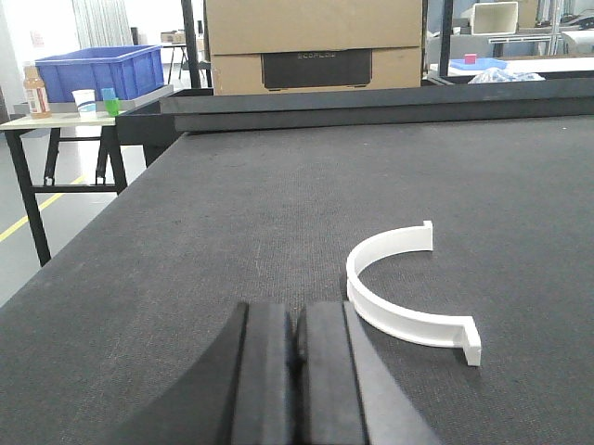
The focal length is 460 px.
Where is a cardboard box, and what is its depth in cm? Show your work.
Position in the image: (246, 27)
Endpoints: (208, 27), (421, 27)
Span in pixels = 421 - 208 = 213 px
Real span ≈ 45.8 cm
Depth = focal length * real span / span in pixels = 460 * 45.8 / 213 = 98.9 cm
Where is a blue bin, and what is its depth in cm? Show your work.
Position in the image: (131, 69)
Endpoints: (40, 76), (162, 71)
Span in pixels = sqrt((162 - 40)^2 + (76 - 71)^2) = 122 px
Real span ≈ 45.6 cm
Depth = focal length * real span / span in pixels = 460 * 45.6 / 122 = 171.9 cm
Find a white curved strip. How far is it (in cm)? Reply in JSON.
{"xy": [430, 329], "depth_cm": 33.7}
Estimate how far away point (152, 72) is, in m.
1.852
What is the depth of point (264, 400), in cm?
7.5
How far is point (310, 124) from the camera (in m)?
1.046
